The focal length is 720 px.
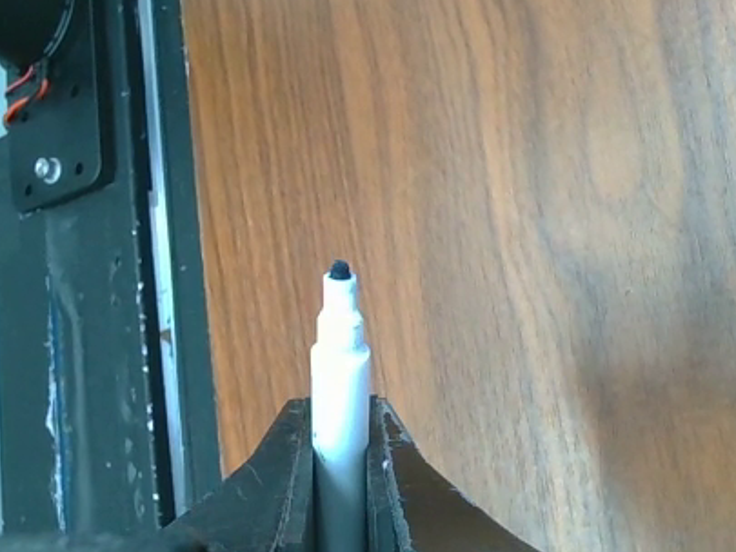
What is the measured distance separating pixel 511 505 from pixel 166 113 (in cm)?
23.4

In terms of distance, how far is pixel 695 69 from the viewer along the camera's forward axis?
0.219 meters

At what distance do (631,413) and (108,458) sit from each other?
232 millimetres

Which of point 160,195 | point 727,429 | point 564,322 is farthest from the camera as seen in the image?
point 160,195

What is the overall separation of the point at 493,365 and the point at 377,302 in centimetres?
5.1

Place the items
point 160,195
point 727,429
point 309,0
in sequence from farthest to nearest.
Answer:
1. point 160,195
2. point 309,0
3. point 727,429

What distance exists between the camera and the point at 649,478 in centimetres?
21.0

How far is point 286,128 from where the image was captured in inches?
11.69

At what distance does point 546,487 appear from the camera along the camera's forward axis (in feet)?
0.739

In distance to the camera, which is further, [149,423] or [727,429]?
[149,423]

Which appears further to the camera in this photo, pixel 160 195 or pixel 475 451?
pixel 160 195

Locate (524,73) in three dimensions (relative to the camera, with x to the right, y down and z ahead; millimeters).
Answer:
(52, -68, 247)

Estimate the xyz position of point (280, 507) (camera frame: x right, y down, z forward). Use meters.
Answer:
(-0.011, 0.029, 0.087)

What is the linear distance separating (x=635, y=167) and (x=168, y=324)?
0.679 feet

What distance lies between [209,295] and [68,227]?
98 millimetres

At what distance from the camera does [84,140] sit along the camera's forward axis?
0.343 metres

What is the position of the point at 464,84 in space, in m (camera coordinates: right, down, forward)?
(0.034, -0.067, 0.258)

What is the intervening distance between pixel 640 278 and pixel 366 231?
100mm

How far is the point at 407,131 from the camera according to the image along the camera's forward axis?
0.267 meters

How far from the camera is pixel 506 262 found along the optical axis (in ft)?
0.793

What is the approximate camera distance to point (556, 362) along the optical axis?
0.229 meters

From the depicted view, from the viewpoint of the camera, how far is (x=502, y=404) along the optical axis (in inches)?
9.28

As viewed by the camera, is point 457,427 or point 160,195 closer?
point 457,427
